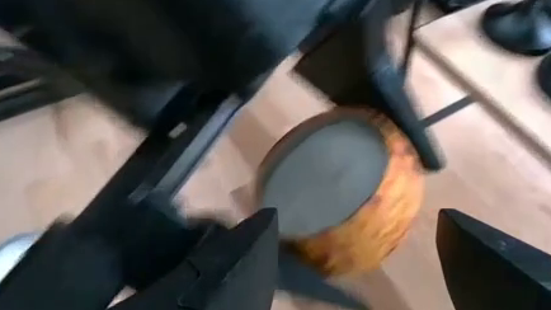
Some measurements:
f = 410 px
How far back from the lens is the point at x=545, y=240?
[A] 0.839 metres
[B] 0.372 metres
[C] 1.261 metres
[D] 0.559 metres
B
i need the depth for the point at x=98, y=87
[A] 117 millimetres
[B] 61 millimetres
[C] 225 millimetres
A
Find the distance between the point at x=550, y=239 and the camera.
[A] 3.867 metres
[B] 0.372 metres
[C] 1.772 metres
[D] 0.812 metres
B
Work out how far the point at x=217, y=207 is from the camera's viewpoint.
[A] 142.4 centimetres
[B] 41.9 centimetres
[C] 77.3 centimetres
B
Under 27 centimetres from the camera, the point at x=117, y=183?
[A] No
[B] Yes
B
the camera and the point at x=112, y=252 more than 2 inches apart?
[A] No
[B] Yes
B
